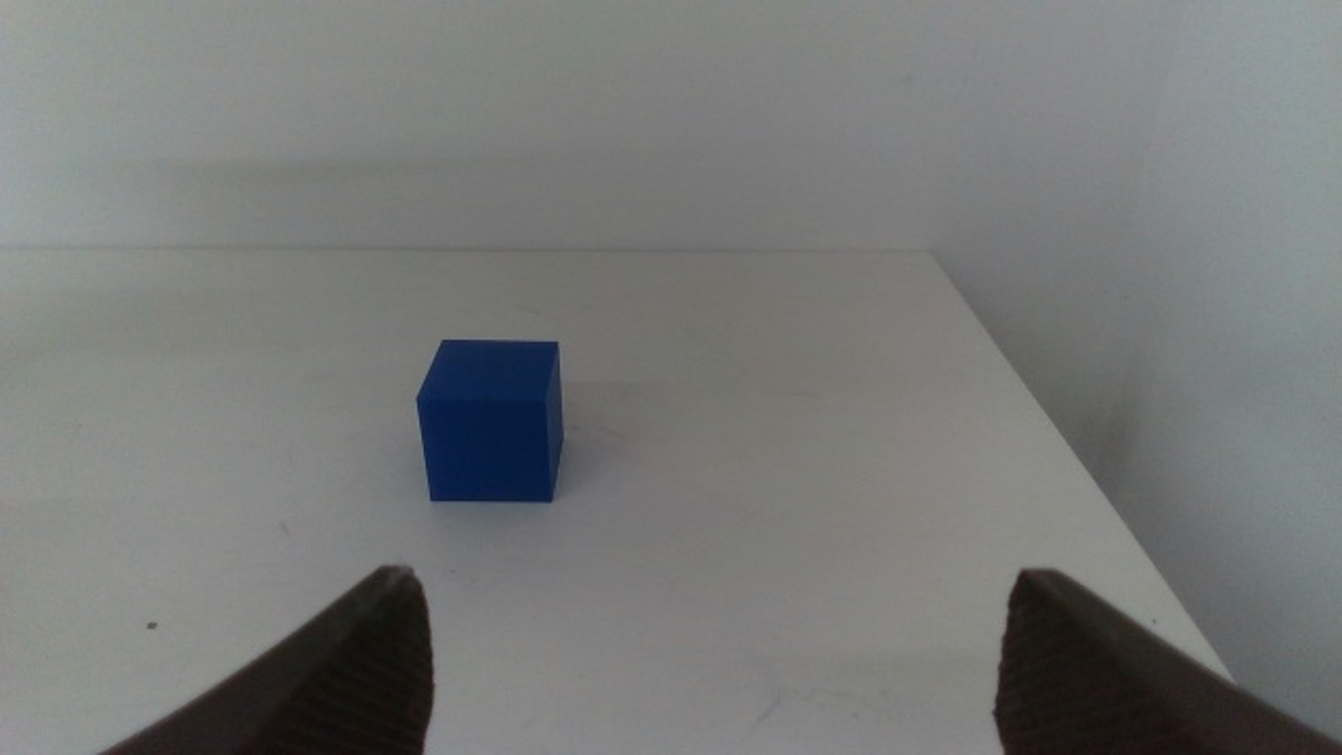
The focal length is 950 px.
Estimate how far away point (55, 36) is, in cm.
58.9
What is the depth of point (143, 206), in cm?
64.0
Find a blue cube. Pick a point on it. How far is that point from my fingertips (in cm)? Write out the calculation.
Where the fingertips would meet: pixel (724, 628), depth: about 11.9 cm
Blue cube: pixel (491, 412), depth: about 38.3 cm
Forward = object depth - fingertip depth = 38.3 - 11.9 = 26.4 cm
Right of the fingertips: about -7.9 cm
Down from the fingertips: about -1.7 cm
Straight-line distance = sqrt(forward^2 + right^2 + down^2) = sqrt(26.4^2 + (-7.9)^2 + (-1.7)^2) = 27.6 cm
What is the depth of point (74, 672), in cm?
31.8
